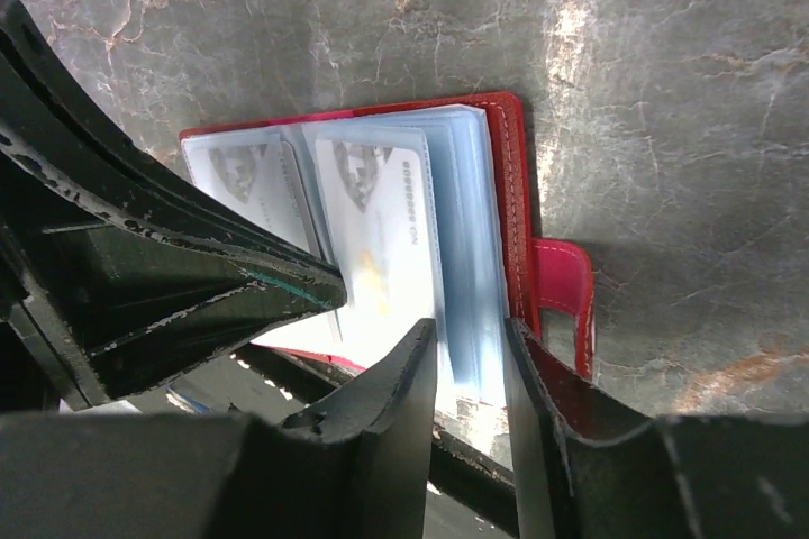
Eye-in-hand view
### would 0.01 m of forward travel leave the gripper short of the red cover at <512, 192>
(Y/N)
Y

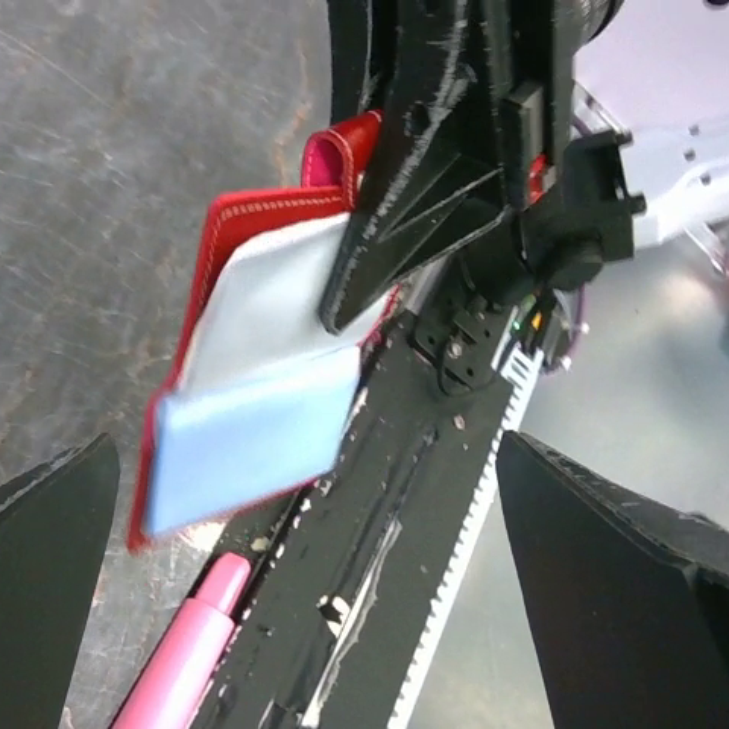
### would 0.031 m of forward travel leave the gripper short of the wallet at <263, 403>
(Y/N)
Y

